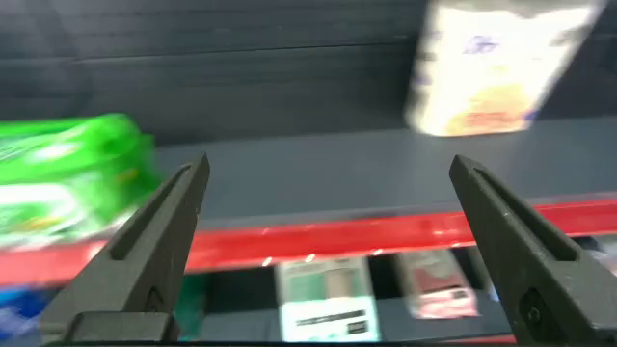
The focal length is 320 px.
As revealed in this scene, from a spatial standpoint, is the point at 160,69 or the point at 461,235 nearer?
the point at 461,235

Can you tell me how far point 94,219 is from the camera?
29.3cm

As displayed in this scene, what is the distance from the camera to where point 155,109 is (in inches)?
19.62

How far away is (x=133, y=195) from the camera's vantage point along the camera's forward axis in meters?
0.291

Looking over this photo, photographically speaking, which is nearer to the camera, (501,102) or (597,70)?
(501,102)

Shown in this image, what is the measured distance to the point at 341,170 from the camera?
374mm

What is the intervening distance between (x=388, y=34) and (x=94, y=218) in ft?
1.532

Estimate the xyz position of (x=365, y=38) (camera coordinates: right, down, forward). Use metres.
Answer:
(0.092, -0.217, 0.503)

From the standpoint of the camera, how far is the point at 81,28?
474mm

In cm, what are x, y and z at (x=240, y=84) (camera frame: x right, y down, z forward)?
(-11.3, -15.3, 53.6)

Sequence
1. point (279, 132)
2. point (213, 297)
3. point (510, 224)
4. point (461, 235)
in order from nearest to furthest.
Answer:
point (510, 224)
point (461, 235)
point (279, 132)
point (213, 297)

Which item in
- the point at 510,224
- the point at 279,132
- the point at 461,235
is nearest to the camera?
the point at 510,224

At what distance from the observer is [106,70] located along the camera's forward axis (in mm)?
513

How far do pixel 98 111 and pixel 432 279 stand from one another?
0.681 m

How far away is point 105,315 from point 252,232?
25.5 centimetres

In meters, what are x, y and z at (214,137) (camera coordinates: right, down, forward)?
(-0.128, -0.052, 0.436)

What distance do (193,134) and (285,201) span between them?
192mm

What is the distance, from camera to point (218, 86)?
537 millimetres

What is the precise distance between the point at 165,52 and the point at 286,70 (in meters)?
0.192

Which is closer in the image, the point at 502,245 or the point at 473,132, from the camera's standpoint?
the point at 502,245

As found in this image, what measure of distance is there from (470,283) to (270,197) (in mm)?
533

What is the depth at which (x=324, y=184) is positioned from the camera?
0.357m

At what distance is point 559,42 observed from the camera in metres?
0.315
